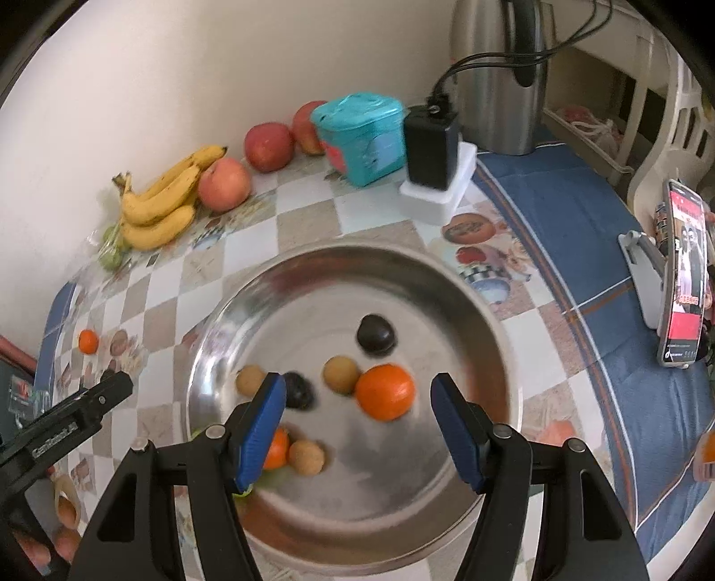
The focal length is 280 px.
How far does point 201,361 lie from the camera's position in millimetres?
190

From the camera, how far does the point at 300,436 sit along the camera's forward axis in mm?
176

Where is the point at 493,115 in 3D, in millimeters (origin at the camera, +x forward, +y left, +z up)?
(248, -171, 238)

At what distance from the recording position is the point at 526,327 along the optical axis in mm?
177

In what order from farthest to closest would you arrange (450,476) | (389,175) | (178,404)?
(389,175) > (178,404) > (450,476)

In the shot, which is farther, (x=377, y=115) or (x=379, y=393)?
(x=377, y=115)

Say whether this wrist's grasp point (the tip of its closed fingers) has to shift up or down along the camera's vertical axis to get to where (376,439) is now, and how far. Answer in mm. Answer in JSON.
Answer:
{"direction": "down", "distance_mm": 51}

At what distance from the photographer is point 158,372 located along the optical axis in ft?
0.747

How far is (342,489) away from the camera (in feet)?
0.504

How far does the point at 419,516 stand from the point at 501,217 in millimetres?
257

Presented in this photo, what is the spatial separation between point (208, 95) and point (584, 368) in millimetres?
554

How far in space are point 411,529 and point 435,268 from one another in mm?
171

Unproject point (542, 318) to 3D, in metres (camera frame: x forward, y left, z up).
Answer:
(0.176, -0.144, -0.009)

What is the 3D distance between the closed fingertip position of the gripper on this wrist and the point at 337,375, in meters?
0.046

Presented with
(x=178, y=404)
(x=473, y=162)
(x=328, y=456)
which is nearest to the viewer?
(x=328, y=456)

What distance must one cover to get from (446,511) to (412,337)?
0.397ft

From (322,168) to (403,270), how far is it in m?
0.207

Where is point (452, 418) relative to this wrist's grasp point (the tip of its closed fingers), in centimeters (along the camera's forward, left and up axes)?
(-4.4, -3.2, -0.2)

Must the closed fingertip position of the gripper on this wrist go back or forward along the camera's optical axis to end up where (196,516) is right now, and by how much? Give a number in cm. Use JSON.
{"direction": "back", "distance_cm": 9.0}

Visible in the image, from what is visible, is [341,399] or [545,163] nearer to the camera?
[341,399]

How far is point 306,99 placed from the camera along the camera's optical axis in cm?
32.7

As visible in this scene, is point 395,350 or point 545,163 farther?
point 545,163

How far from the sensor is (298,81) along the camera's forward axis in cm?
29.9

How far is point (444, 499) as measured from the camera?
13.2 centimetres

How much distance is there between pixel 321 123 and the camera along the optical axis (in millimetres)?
225

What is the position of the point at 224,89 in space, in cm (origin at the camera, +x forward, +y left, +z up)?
(27.7, 19.7, 32.7)

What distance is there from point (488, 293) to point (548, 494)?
0.535ft
